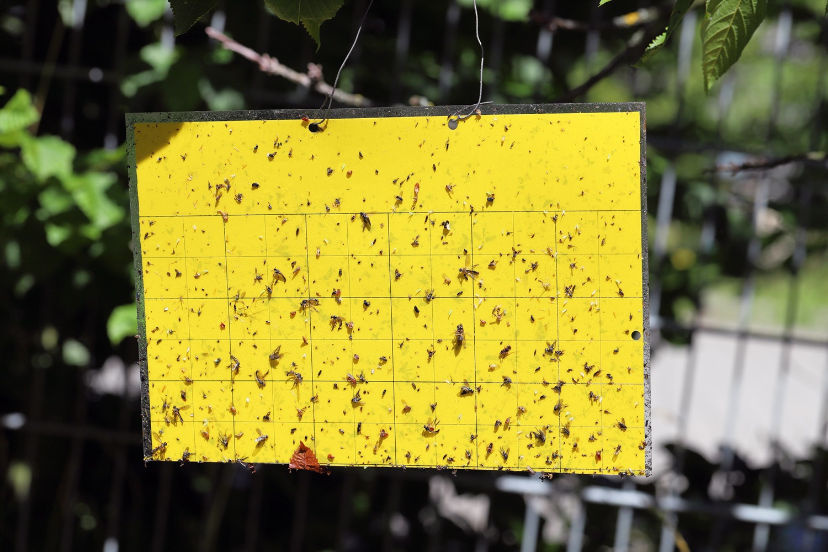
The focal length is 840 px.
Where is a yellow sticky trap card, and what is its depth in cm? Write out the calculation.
Position in the image: (392, 290)
Opposite edges: (140, 277), (645, 298)
Span in the image = √((645 - 140)² + (298 - 277)²) = 505 px
Real span ≈ 22.5 cm
Distance from the camera = focal length × real span / span in the image = 840 × 22.5 / 505 = 37.4 cm
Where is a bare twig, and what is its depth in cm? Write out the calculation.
Position in the image: (287, 71)
Opposite edges: (205, 31), (369, 106)
Span in the image = √((369 - 205)² + (106 - 31)²) = 180 px
Real span ≈ 9.6 cm
Distance from the camera = focal length × real span / span in the image = 840 × 9.6 / 180 = 44.8 cm
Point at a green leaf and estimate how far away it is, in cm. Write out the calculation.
Position in the image: (95, 198)
Opposite edges: (79, 175), (113, 225)
Span in the image = √((113 - 79)² + (225 - 175)²) = 60 px
Real span ≈ 3.8 cm
Distance from the camera = focal length × real span / span in the image = 840 × 3.8 / 60 = 53.2 cm
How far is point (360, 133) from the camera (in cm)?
37.0
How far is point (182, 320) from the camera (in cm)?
38.0
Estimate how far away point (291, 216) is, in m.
0.374
